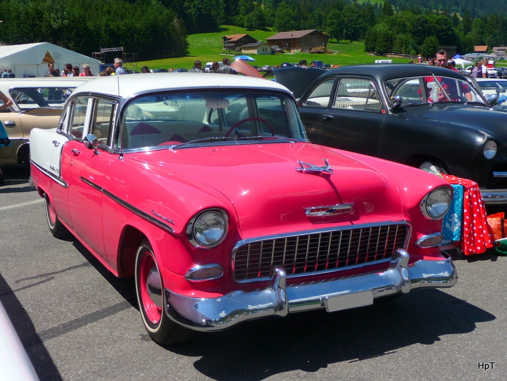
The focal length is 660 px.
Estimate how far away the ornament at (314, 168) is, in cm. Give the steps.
Opposite edges: (296, 168), (333, 170)
Real size ≈ 20.3 cm
Size in the image = sqrt((333 - 296)^2 + (170 - 168)^2) = 37 px
Distance = focal length * real size / size in the image = 660 * 20.3 / 37 = 362.1 cm
